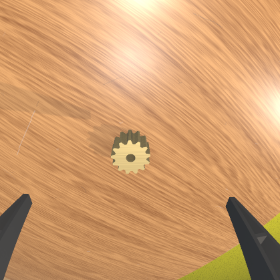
<question>The gear: nearer than 10 centimeters to the end effector's fingertips? Return a boolean.</question>
<answer>true</answer>
